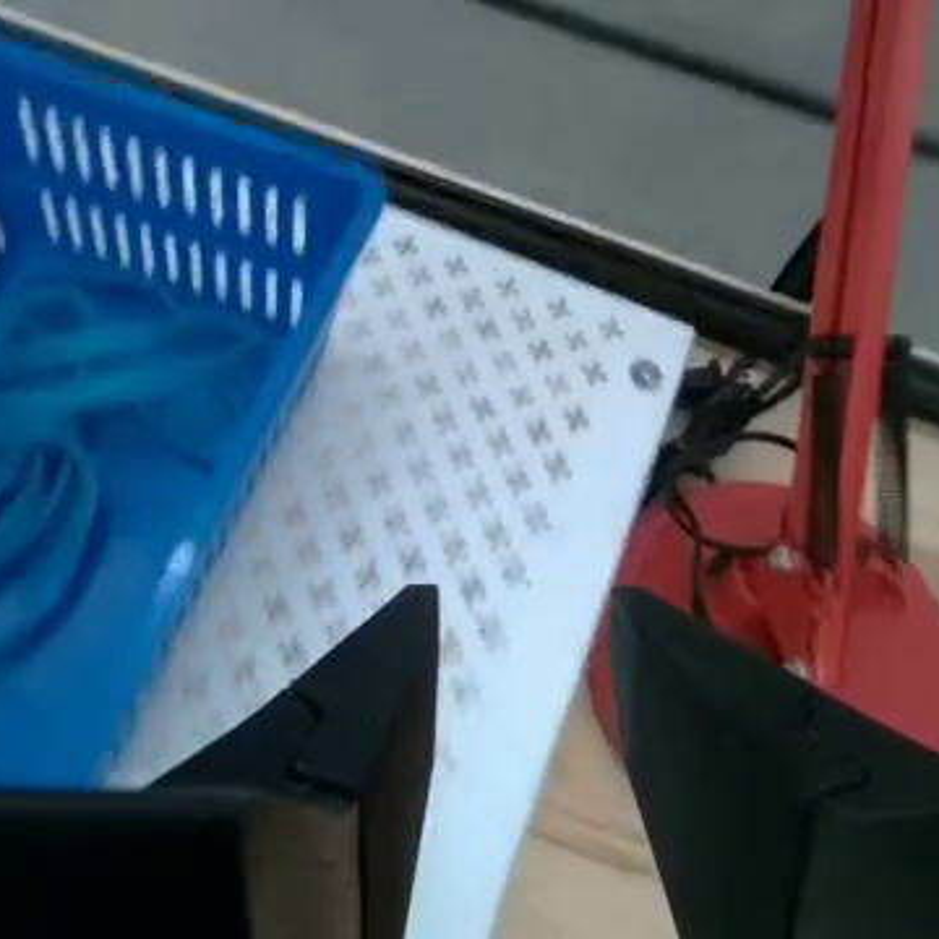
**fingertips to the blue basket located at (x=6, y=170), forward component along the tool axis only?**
~0.135 m.

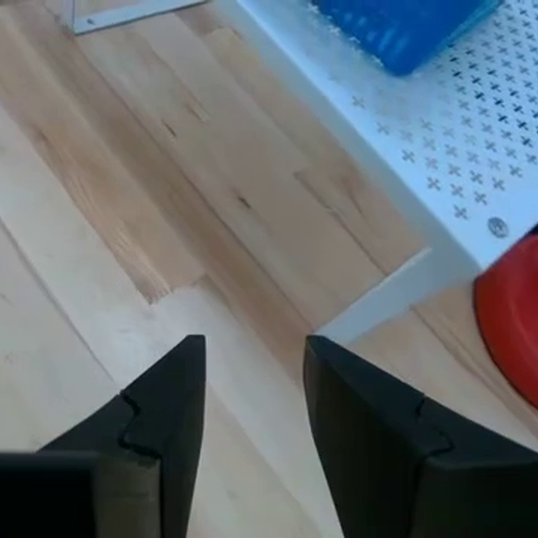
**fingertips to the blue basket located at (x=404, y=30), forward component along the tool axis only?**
~0.139 m.

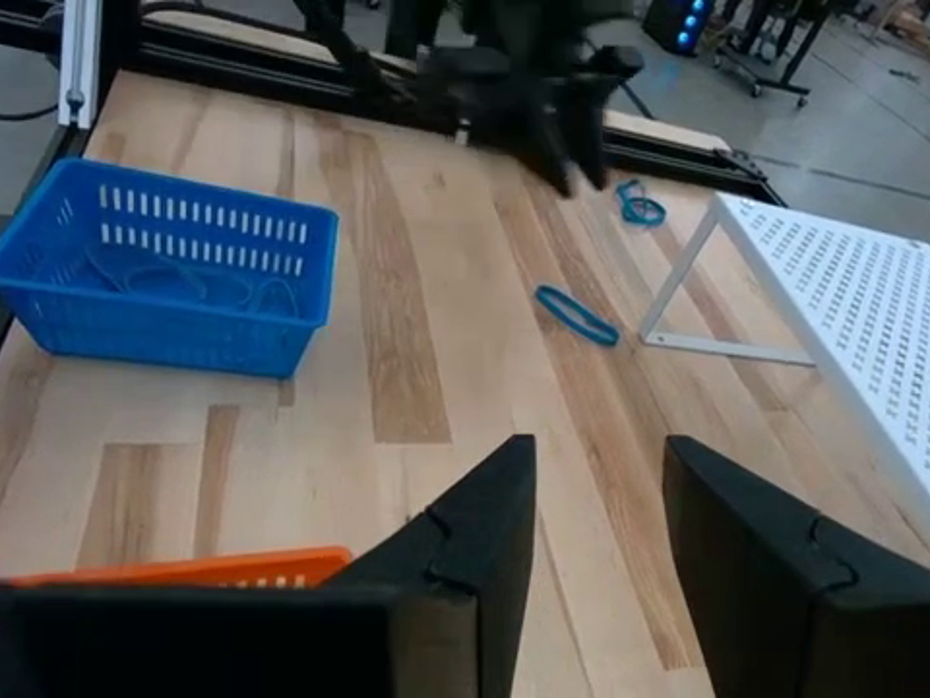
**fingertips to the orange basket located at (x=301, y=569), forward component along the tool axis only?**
~0.104 m.

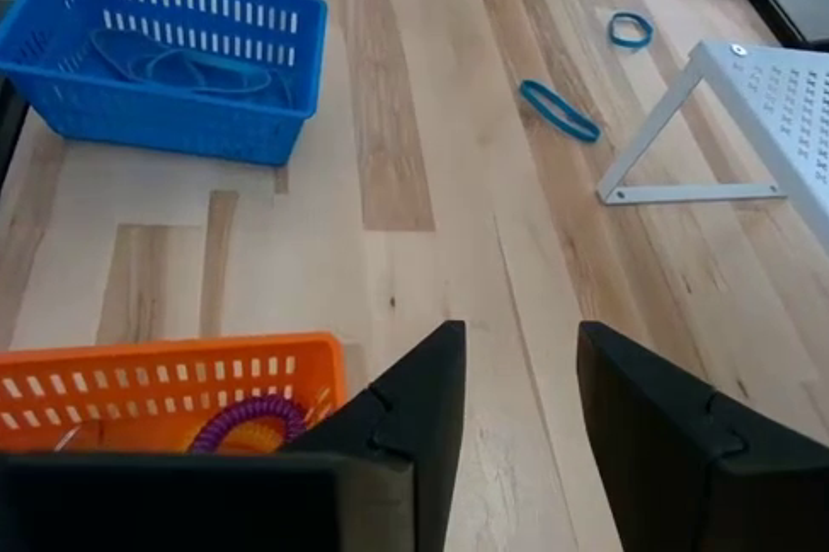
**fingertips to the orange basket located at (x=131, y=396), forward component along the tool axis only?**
~0.093 m.

